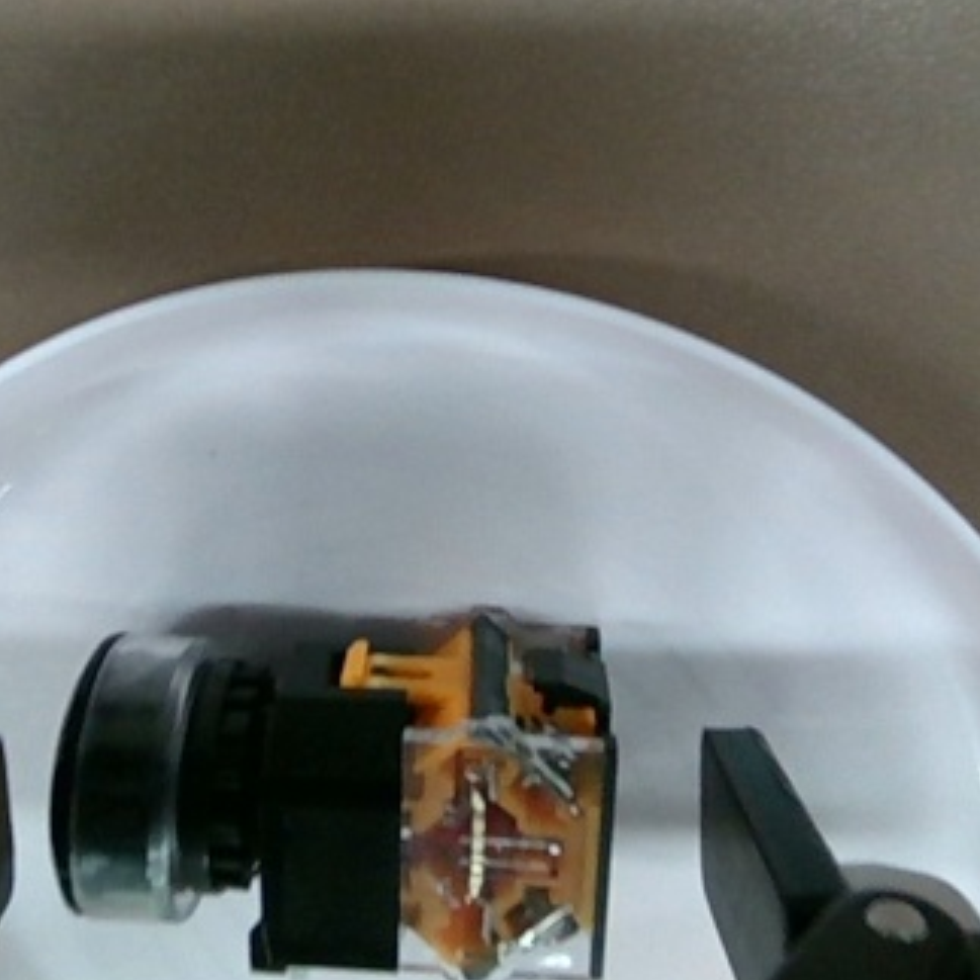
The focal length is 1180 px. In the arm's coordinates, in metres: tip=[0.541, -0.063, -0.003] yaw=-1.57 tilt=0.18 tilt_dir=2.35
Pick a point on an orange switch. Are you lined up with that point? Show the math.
Orange switch: at (365, 823)
Going straight down, the gripper lands at: (354, 753)
Gap right in the image: about 0.004 m
Gap up in the image: about 0.002 m
Image right, in the arm's axes = (cos(yaw), sin(yaw)) = (cos(-1.57), sin(-1.57)) = (0.001, -1.000)
Image up, in the arm's axes = (-sin(yaw), cos(yaw)) = (1.000, 0.001)
Move = gap right * image right + gap up * image up = 0.004 * (0.001, -1.000) + 0.002 * (1.000, 0.001) = (0.002, -0.004) m
Target = tip + move = (0.541, -0.063) + (0.002, -0.004) = (0.543, -0.067) m
Distance to move = sqrt(0.002^2 + (-0.004)^2) = 0.004 m
Lined up (within 0.02 m)? 0.004 < 0.02, so yes
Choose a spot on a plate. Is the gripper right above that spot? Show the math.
Plate: at (426, 414)
Going straight down, the gripper lands at: (354, 753)
Gap right in the image: about 0.010 m
Gap up in the image: about 0.048 m
Image right, in the arm's axes = (cos(yaw), sin(yaw)) = (cos(-1.57), sin(-1.57)) = (0.001, -1.000)
Image up, in the arm's axes = (-sin(yaw), cos(yaw)) = (1.000, 0.001)
Move = gap right * image right + gap up * image up = 0.010 * (0.001, -1.000) + 0.048 * (1.000, 0.001) = (0.048, -0.010) m
Target = tip + move = (0.541, -0.063) + (0.048, -0.010) = (0.589, -0.073) m
Distance to move = sqrt(0.048^2 + (-0.010)^2) = 0.049 m
Lined up (within 0.02 m)? 0.049 >= 0.02, so no
